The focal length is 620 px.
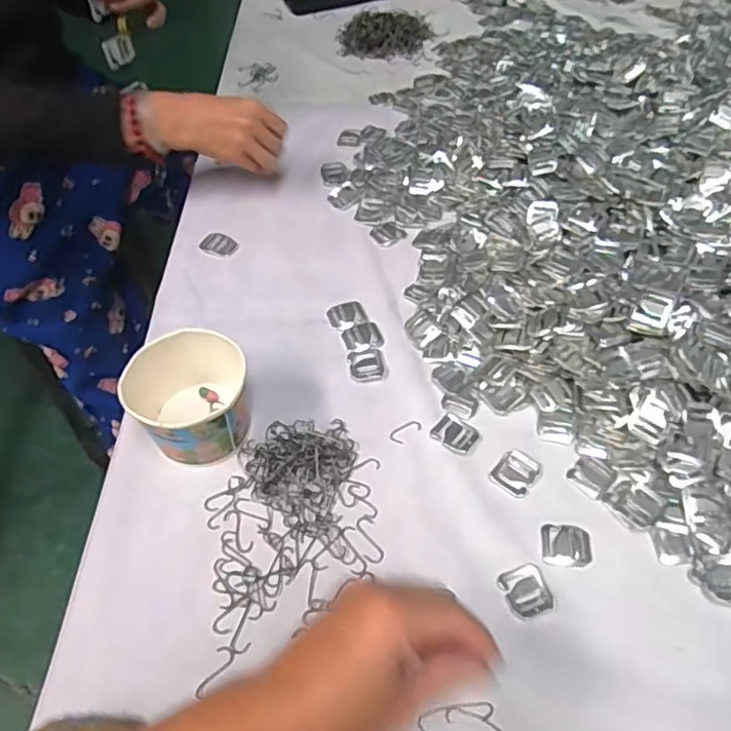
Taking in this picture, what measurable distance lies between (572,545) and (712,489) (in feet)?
0.39

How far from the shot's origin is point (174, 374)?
1.703ft

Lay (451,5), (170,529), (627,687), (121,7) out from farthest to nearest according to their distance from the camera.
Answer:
1. (451,5)
2. (121,7)
3. (170,529)
4. (627,687)

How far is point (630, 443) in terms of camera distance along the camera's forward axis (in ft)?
1.65

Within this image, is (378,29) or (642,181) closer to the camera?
(642,181)

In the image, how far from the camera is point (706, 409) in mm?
492

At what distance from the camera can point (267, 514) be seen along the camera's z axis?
18.84 inches

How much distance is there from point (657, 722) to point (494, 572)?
13.2 centimetres

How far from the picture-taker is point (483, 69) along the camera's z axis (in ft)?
2.82

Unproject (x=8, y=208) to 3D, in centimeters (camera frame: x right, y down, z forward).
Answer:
(-45.7, -20.0, 79.2)

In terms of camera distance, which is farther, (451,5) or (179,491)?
(451,5)

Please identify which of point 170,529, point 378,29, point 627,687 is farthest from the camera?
point 378,29

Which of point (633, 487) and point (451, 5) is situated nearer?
point (633, 487)

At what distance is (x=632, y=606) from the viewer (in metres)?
0.44

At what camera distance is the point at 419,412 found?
535 millimetres

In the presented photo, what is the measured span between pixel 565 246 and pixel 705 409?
0.20m

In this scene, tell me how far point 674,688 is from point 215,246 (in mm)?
558

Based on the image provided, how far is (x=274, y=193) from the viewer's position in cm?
72.1

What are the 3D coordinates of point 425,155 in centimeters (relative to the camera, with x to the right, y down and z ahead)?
(7.1, -24.7, 72.6)

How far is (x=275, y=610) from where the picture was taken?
43.9 centimetres

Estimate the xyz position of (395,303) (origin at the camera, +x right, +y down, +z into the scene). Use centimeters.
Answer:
(3.0, -6.1, 61.1)

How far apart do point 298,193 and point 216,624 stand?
0.48 m

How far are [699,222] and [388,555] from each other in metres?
0.44
